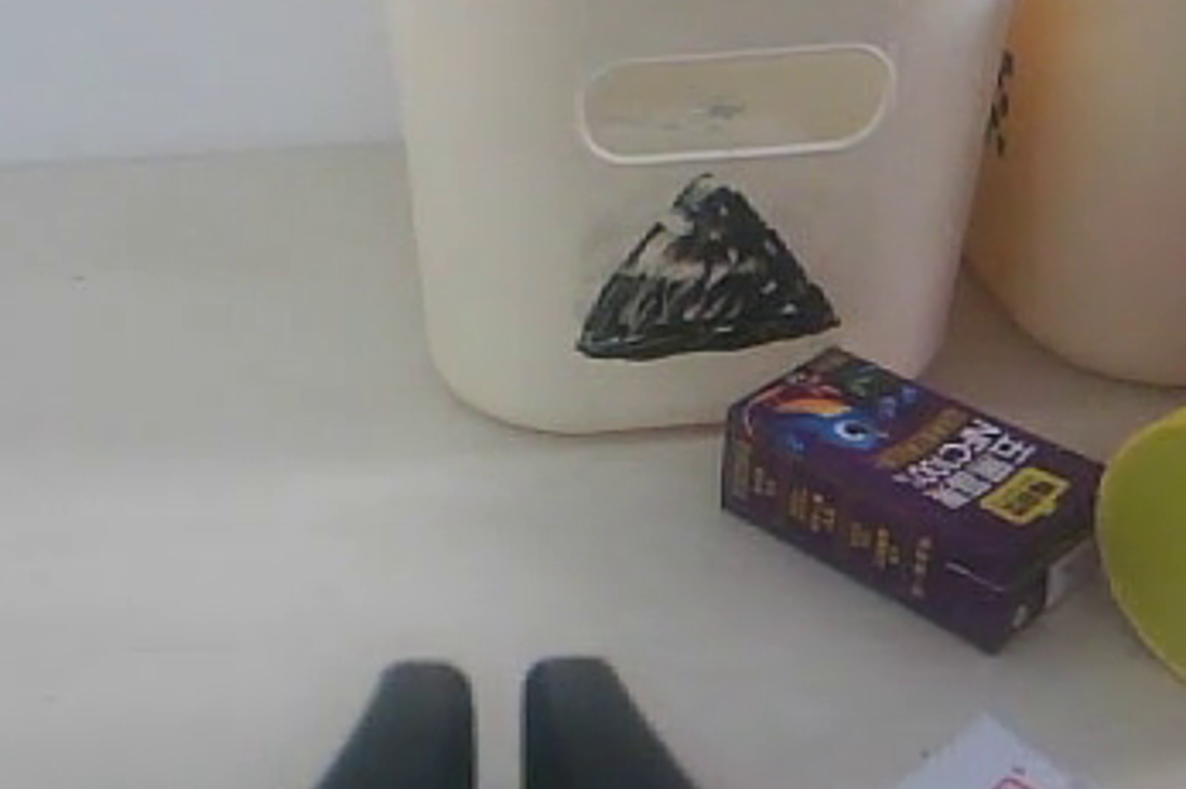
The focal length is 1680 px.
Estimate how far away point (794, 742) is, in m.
0.376
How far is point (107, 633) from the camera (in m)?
0.415
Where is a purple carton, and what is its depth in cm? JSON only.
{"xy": [931, 500], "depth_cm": 39.9}
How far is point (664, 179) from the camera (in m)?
0.432
